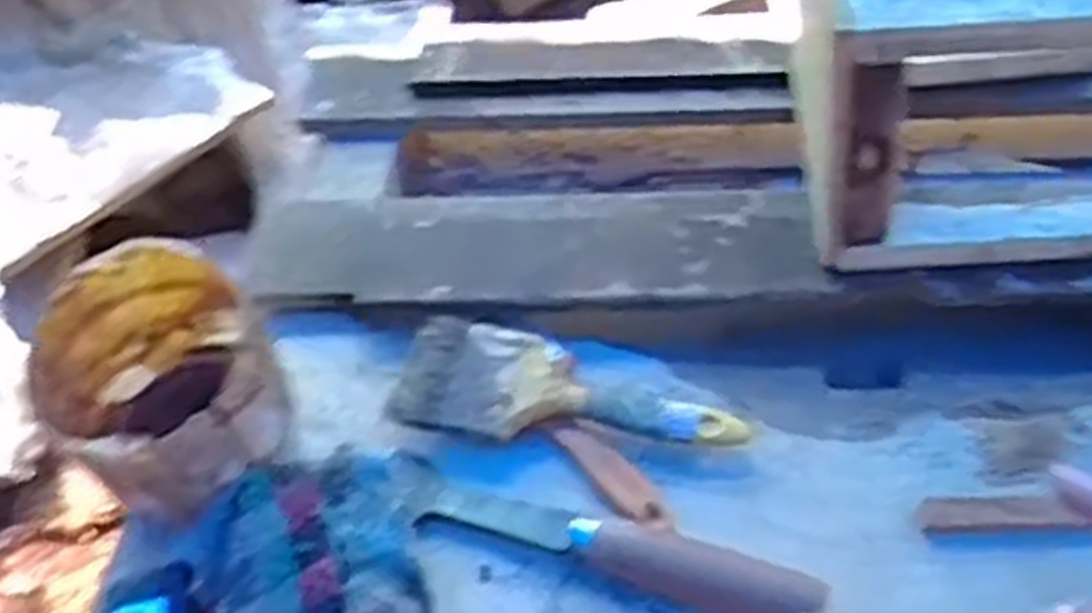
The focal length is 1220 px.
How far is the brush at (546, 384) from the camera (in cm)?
71.3
